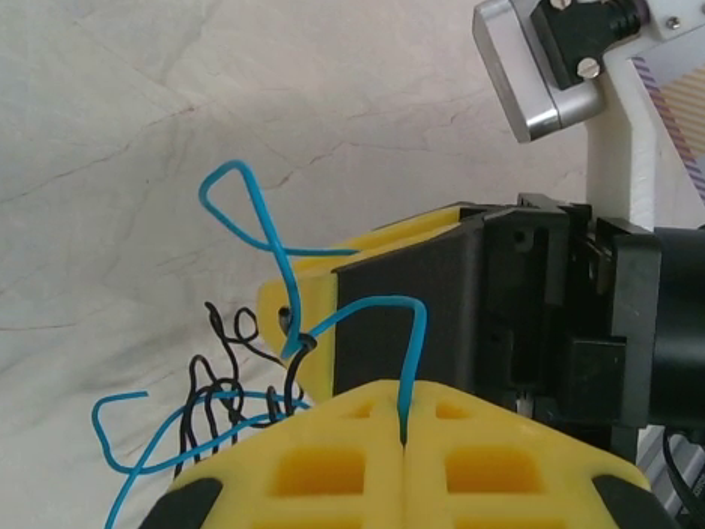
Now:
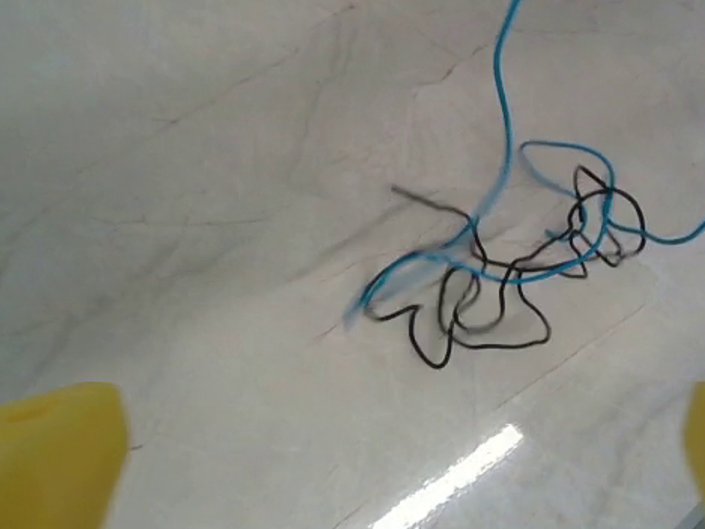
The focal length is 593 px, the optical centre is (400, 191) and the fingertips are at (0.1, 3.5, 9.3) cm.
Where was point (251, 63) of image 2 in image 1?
[74, 157]
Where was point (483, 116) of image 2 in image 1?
[318, 223]
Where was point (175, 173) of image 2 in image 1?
out of view
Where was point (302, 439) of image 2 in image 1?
out of view
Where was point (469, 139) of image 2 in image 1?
[303, 245]
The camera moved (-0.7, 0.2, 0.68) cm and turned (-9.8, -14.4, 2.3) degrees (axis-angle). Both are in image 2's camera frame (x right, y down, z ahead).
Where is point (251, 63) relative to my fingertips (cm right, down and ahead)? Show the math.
In image 1: (74, 157)
Lens distortion: small, but the point shifts too little to triangulate reliably
Depth ~ 24.0 cm
Right of the camera = (x - centre x) * depth / focal length = (251 - 400) * 24.0 / 593 = -6.0 cm
Down from the camera = (y - centre y) * depth / focal length = (63 - 191) * 24.0 / 593 = -5.2 cm
Offset = (right, down, depth) - fingertips = (-6.0, -5.2, 24.0) - (0.1, 3.5, 9.3) = (-6.1, -8.7, 14.7) cm
Between the fingers? no
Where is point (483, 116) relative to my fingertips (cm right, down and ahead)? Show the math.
In image 1: (318, 223)
Lens distortion: small
Corrected for the turn = (318, 223) rotated by (9.8, 14.4, -2.3) degrees = (467, 121)
Parallax in x = 467 - 483 = -16 px
Pixels from centre = 467 - 400 = 67 px
Depth = (focal length * move right - pixels from centre * move ahead) / parallax = (593 * (-0.7) - 67 * 0.68) / (-16) = (-415.1 - 45.56) / (-16) = -460.66 / (-16) = 28.8 cm
Right of the camera = (x - centre x) * depth / focal length = (483 - 400) * 28.8 / 593 = 4.0 cm
Down from the camera = (y - centre y) * depth / focal length = (116 - 191) * 28.8 / 593 = -3.6 cm
Offset = (right, down, depth) - fingertips = (4.0, -3.6, 28.8) - (0.1, 3.5, 9.3) = (3.9, -7.1, 19.5) cm
Between the fingers? no
